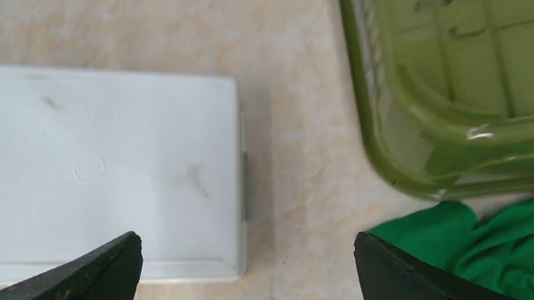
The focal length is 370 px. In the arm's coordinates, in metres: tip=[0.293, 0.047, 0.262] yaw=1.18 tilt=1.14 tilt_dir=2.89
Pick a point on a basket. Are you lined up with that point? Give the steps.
Basket: at (453, 40)
Where the gripper would land if lowered straight down: (320, 264)
Gap right in the image: about 0.112 m
Gap up in the image: about 0.140 m
Image right, in the arm's axes = (cos(yaw), sin(yaw)) = (cos(1.18), sin(1.18)) = (0.381, 0.925)
Image up, in the arm's axes = (-sin(yaw), cos(yaw)) = (-0.925, 0.381)
Move = gap right * image right + gap up * image up = 0.112 * (0.381, 0.925) + 0.140 * (-0.925, 0.381) = (-0.087, 0.157) m
Target = tip + move = (0.293, 0.047) + (-0.087, 0.157) = (0.206, 0.204) m
Length of the move = sqrt((-0.087)^2 + 0.157^2) = 0.179 m
Lined up (within 0.02 m)? 0.179 >= 0.02, so no
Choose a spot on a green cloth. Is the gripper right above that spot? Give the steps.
Green cloth: at (505, 253)
Where the gripper would land if lowered straight down: (320, 264)
Gap right in the image: about 0.168 m
Gap up in the image: about 0.007 m
Image right, in the arm's axes = (cos(yaw), sin(yaw)) = (cos(1.18), sin(1.18)) = (0.381, 0.925)
Image up, in the arm's axes = (-sin(yaw), cos(yaw)) = (-0.925, 0.381)
Move = gap right * image right + gap up * image up = 0.168 * (0.381, 0.925) + 0.007 * (-0.925, 0.381) = (0.058, 0.158) m
Target = tip + move = (0.293, 0.047) + (0.058, 0.158) = (0.351, 0.205) m
Length of the move = sqrt(0.058^2 + 0.158^2) = 0.168 m
Lined up (within 0.02 m)? 0.168 >= 0.02, so no
